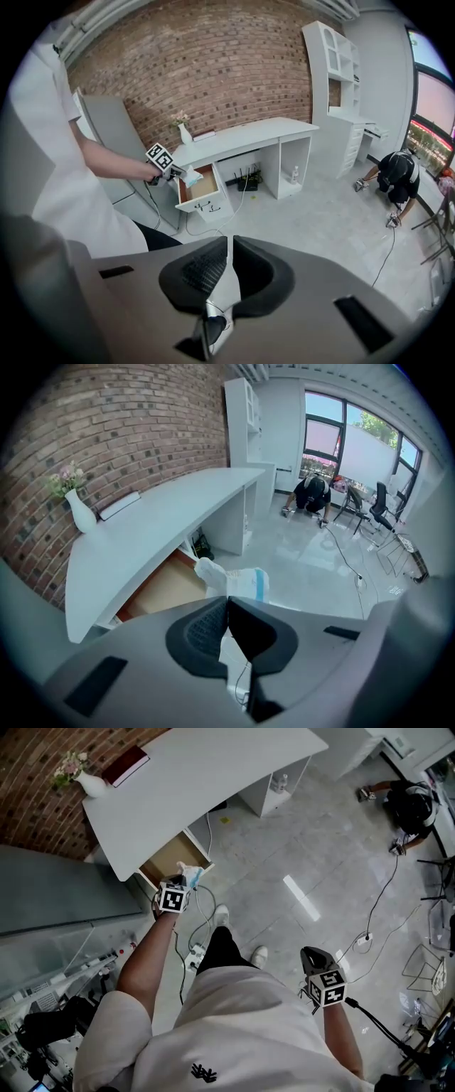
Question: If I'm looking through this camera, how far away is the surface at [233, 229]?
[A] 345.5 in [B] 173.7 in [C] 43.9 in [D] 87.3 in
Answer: [C] 43.9 in

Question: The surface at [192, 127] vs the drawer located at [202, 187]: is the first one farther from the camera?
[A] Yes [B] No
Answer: [A] Yes

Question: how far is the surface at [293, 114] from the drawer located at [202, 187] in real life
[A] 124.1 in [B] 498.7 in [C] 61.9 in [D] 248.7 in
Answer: [C] 61.9 in

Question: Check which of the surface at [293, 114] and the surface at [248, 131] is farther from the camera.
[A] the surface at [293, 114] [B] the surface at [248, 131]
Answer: [A] the surface at [293, 114]

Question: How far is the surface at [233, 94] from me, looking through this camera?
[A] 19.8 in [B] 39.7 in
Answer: [B] 39.7 in

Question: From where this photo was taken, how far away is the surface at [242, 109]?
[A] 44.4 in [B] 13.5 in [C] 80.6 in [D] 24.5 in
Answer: [A] 44.4 in

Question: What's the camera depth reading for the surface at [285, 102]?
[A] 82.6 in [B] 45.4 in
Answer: [B] 45.4 in

